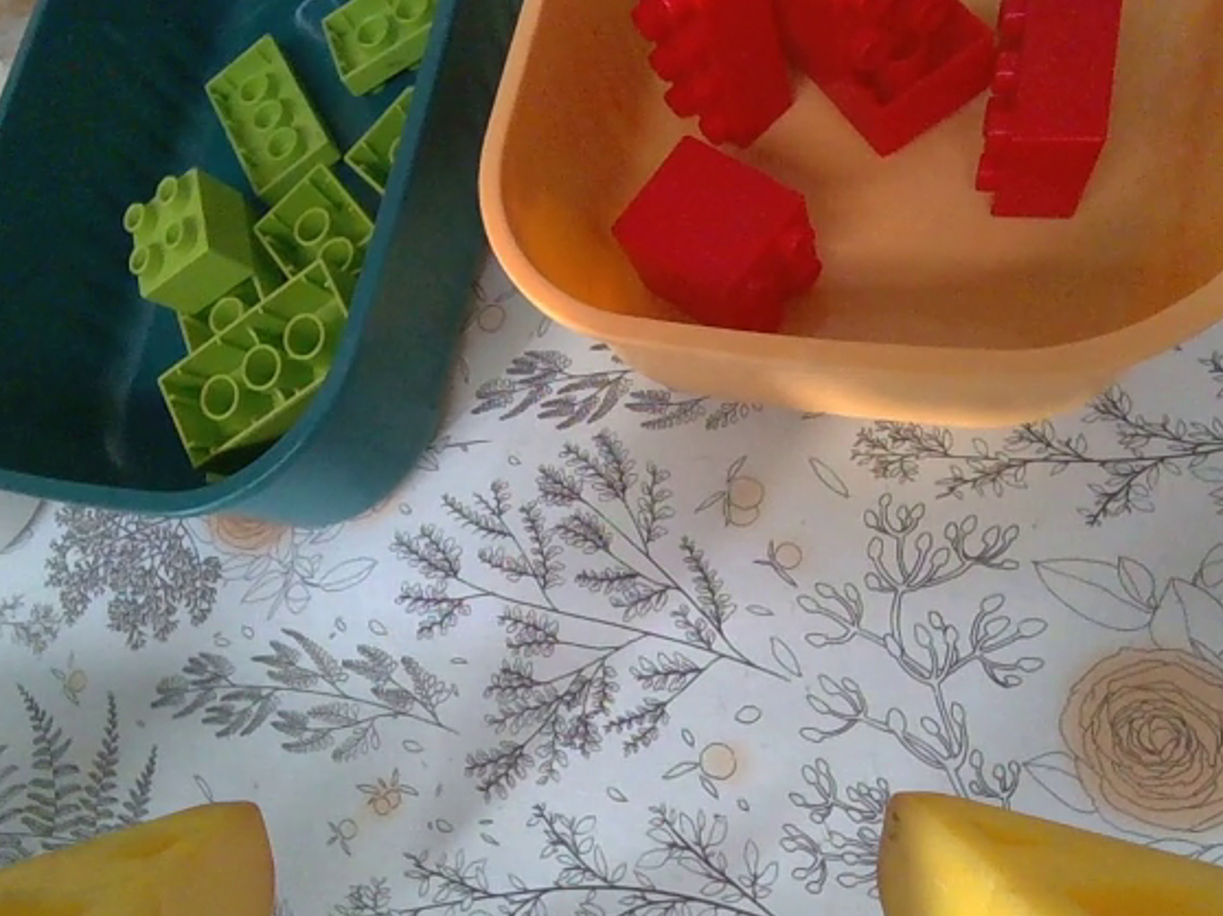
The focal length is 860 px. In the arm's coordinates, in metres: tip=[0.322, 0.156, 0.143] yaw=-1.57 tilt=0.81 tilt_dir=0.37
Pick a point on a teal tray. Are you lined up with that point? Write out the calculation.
Teal tray: pixel (53, 101)
Spot straight below the gripper: (757, 808)
Error right in the picture ≈ -0.205 m
Error up in the picture ≈ 0.227 m
Picture right, in the arm's axes = (cos(yaw), sin(yaw)) = (cos(-1.57), sin(-1.57)) = (0.001, -1.000)
Picture up, in the arm's axes = (-sin(yaw), cos(yaw)) = (1.000, 0.001)
Move = error right × picture right + error up × picture up = -0.205 × (0.001, -1.000) + 0.227 × (1.000, 0.001) = (0.227, 0.205) m
Target = tip + move = (0.322, 0.156) + (0.227, 0.205) = (0.549, 0.361) m
Distance to move = √(0.227² + 0.205²) = 0.306 m
Lined up (within 0.02 m)? 0.306 ≥ 0.02, so no
